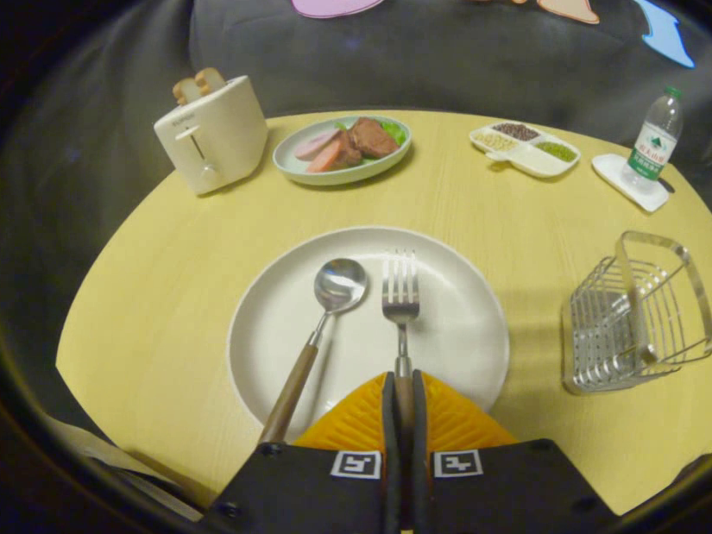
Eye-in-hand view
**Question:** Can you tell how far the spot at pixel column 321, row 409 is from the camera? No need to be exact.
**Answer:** 184mm

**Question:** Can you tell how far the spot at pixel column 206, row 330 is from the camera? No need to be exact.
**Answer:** 256mm

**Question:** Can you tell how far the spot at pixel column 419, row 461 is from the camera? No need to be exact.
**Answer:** 67mm

